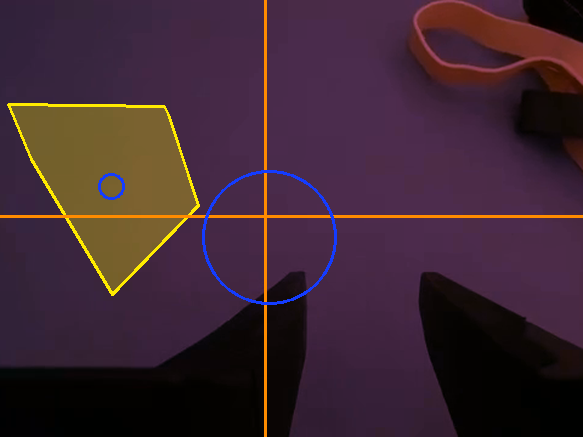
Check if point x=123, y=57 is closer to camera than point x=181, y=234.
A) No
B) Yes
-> A)
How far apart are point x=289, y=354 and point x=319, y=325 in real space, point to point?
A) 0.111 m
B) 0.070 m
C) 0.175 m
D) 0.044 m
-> B)
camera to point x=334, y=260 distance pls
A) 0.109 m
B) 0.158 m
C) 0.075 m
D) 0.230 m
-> B)
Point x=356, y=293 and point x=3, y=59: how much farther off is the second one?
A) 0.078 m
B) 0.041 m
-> B)
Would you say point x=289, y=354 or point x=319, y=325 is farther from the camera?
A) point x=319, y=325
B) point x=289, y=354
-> A)
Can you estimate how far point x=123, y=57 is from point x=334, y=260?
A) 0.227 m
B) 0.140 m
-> B)
